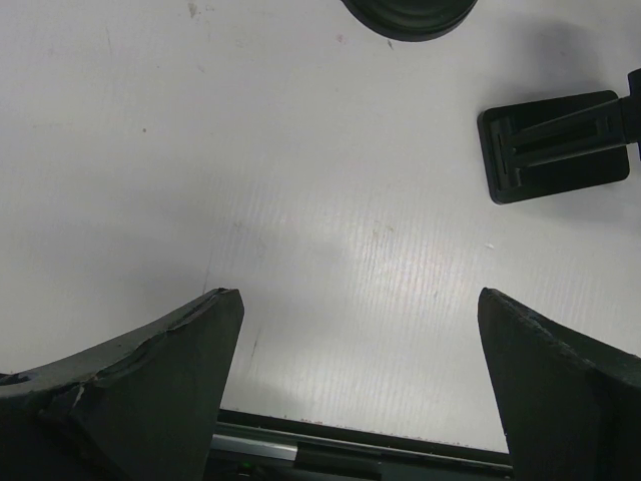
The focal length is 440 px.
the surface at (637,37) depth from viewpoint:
312 mm
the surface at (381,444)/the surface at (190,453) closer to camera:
the surface at (190,453)
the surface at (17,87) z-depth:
283 mm
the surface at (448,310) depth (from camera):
304 mm
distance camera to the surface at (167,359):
99 mm
